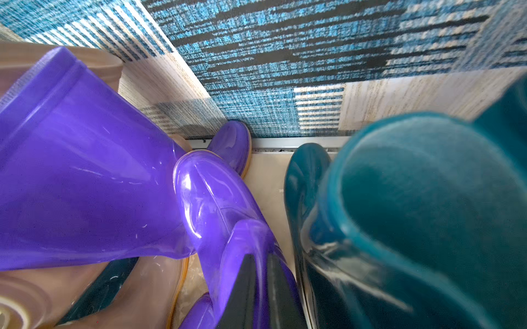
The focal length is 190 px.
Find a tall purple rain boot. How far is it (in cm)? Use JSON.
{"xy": [231, 145], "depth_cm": 34.4}
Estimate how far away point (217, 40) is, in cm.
22.4
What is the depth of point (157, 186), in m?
0.20
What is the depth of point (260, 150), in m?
0.39
